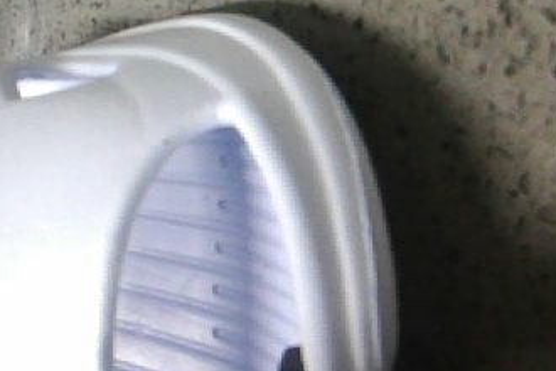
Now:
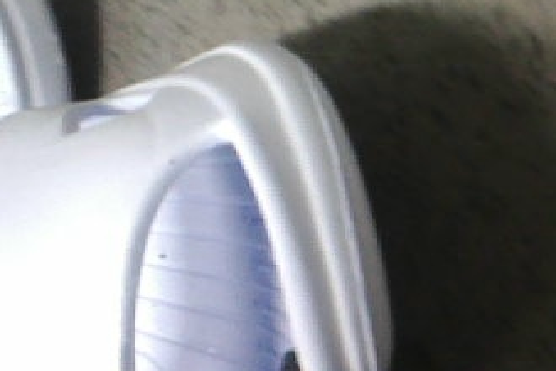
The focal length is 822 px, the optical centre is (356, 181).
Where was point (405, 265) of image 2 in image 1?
hidden
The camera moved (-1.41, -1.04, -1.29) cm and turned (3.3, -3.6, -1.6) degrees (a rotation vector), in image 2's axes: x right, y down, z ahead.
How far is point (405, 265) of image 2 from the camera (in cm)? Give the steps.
Same point in image 1: hidden, so can't triangulate
Depth ≈ 17.1 cm
